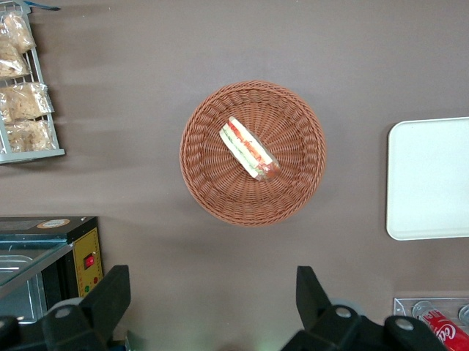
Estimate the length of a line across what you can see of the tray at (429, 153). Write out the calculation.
True span ≈ 26.4 cm
Edge pixels: (427, 120), (427, 238)
Span in pixels = 238 - 120 = 118 px
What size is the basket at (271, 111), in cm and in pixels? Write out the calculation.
True span ≈ 29.3 cm
Edge pixels: (220, 219), (285, 88)
Span in pixels = √((285 - 220)² + (219 - 88)²) = 146 px
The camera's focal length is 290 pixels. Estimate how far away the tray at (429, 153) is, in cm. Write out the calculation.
Distance from the camera = focal length · true span / span in pixels = 290 · 26.4 / 118 = 64.9 cm
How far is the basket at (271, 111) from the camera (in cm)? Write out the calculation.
Distance from the camera = focal length · true span / span in pixels = 290 · 29.3 / 146 = 58.2 cm
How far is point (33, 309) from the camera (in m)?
0.56
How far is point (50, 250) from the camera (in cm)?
52.3
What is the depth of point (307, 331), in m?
0.09
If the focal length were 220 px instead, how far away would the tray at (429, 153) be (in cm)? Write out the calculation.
Distance from the camera = focal length · true span / span in pixels = 220 · 26.4 / 118 = 49.2 cm
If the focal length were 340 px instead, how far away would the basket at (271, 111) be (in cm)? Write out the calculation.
Distance from the camera = focal length · true span / span in pixels = 340 · 29.3 / 146 = 68.2 cm
